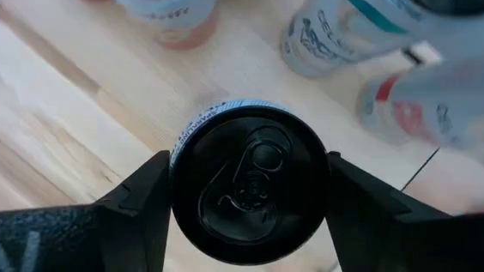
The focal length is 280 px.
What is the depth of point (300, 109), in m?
0.24
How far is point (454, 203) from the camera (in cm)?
28.4
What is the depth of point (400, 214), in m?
0.06
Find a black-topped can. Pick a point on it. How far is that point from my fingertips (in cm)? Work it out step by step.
Where the fingertips would meet: at (253, 167), depth ≈ 10.9 cm
Black-topped can: at (250, 166), depth ≈ 9.0 cm
Forward = object depth - fingertip depth = 9.0 - 10.9 = -1.9 cm
Right of the fingertips ≈ -0.3 cm
Down from the fingertips ≈ -0.4 cm
Total distance = √(forward² + right² + down²) = √((-1.9)² + (-0.3)² + (-0.4)²) = 2.0 cm
